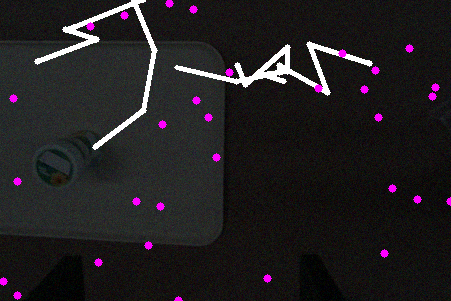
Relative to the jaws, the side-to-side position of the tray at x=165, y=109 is 0.057 m to the left.
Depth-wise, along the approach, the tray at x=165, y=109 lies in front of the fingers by 0.326 m.
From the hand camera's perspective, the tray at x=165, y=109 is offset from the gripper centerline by 0.038 m up.
